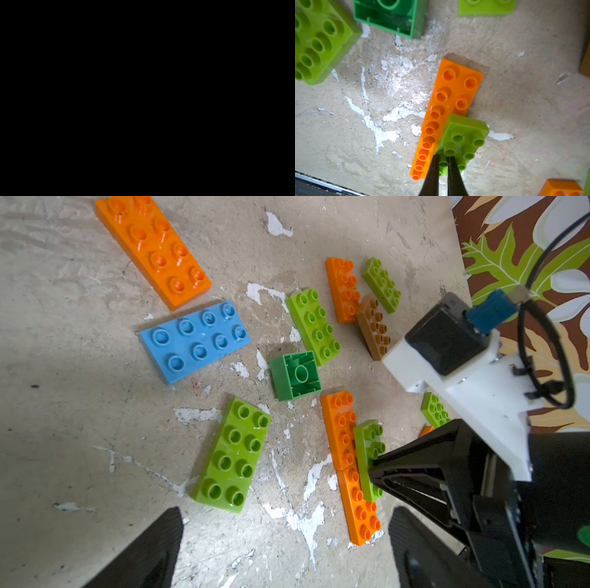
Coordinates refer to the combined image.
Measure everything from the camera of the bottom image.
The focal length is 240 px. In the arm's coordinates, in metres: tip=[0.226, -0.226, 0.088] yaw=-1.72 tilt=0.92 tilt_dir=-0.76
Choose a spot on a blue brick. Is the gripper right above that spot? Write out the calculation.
Blue brick: at (196, 342)
Going straight down, the gripper lands at: (225, 497)
Error right in the image ≈ -0.024 m
Error up in the image ≈ 0.088 m
Image right, in the arm's axes = (cos(yaw), sin(yaw)) = (cos(-1.72), sin(-1.72)) = (-0.149, -0.989)
Image up, in the arm's axes = (-sin(yaw), cos(yaw)) = (0.989, -0.149)
Move = error right · image right + error up · image up = -0.024 · (-0.149, -0.989) + 0.088 · (0.989, -0.149) = (0.091, 0.011) m
Goal = tip + move = (0.226, -0.226) + (0.091, 0.011) = (0.317, -0.215) m
Length of the move = √(0.091² + 0.011²) = 0.092 m
Lined up (within 0.02 m)? 0.092 ≥ 0.02, so no
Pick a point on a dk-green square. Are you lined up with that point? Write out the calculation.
Dk-green square: at (296, 377)
Going straight down, the gripper lands at: (225, 497)
Error right in the image ≈ 0.047 m
Error up in the image ≈ 0.076 m
Image right, in the arm's axes = (cos(yaw), sin(yaw)) = (cos(-1.72), sin(-1.72)) = (-0.149, -0.989)
Image up, in the arm's axes = (-sin(yaw), cos(yaw)) = (0.989, -0.149)
Move = error right · image right + error up · image up = 0.047 · (-0.149, -0.989) + 0.076 · (0.989, -0.149) = (0.068, -0.058) m
Goal = tip + move = (0.226, -0.226) + (0.068, -0.058) = (0.294, -0.284) m
Length of the move = √(0.068² + (-0.058)²) = 0.089 m
Lined up (within 0.02 m)? 0.089 ≥ 0.02, so no
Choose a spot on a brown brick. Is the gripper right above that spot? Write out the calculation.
Brown brick: at (372, 327)
Going straight down, the gripper lands at: (225, 497)
Error right in the image ≈ 0.149 m
Error up in the image ≈ 0.143 m
Image right, in the arm's axes = (cos(yaw), sin(yaw)) = (cos(-1.72), sin(-1.72)) = (-0.149, -0.989)
Image up, in the arm's axes = (-sin(yaw), cos(yaw)) = (0.989, -0.149)
Move = error right · image right + error up · image up = 0.149 · (-0.149, -0.989) + 0.143 · (0.989, -0.149) = (0.119, -0.169) m
Goal = tip + move = (0.226, -0.226) + (0.119, -0.169) = (0.345, -0.395) m
Length of the move = √(0.119² + (-0.169)²) = 0.207 m
Lined up (within 0.02 m)? 0.207 ≥ 0.02, so no
